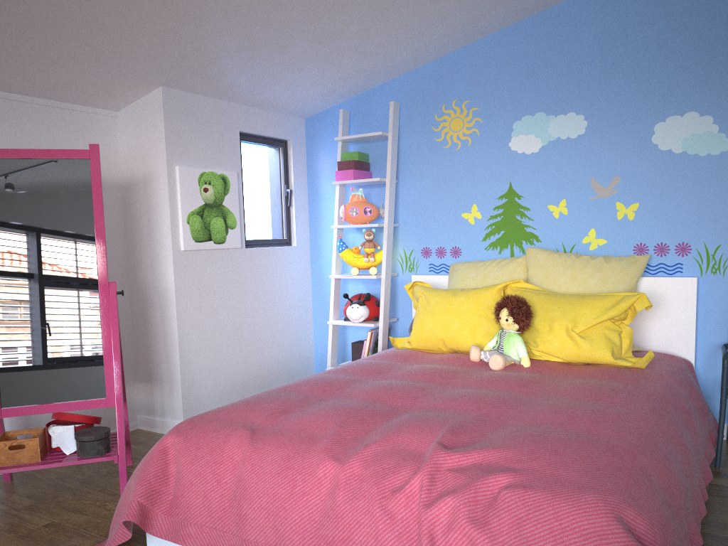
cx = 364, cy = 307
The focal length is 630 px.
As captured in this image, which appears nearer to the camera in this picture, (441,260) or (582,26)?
(582,26)

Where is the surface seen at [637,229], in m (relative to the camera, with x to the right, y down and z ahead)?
(1.40, -0.40, 3.23)

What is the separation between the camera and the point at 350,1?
9.13ft

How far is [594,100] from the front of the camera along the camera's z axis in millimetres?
3263

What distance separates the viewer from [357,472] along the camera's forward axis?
176 centimetres

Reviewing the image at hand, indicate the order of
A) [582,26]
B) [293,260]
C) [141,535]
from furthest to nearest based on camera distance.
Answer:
[293,260], [582,26], [141,535]

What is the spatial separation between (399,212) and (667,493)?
2505 mm

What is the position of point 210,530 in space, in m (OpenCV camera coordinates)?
(-0.47, 0.68, 1.92)

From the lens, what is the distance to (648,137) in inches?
124

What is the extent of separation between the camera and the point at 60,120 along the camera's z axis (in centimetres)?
314

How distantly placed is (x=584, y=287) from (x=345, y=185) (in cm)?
165

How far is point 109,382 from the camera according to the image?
2.73 meters

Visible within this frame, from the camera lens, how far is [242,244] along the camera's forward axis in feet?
12.3

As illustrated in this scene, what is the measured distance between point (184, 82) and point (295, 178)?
1.09 m

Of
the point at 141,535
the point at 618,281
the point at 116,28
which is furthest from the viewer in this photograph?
the point at 618,281

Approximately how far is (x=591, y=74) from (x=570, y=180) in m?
0.54

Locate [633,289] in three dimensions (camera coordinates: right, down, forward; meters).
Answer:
(1.30, -0.09, 3.04)

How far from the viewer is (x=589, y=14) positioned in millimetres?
3231

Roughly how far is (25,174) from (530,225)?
2.50 metres

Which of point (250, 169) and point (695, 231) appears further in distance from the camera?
point (250, 169)

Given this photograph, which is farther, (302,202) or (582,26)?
(302,202)

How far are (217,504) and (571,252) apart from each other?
2.34m

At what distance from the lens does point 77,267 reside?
8.87 ft
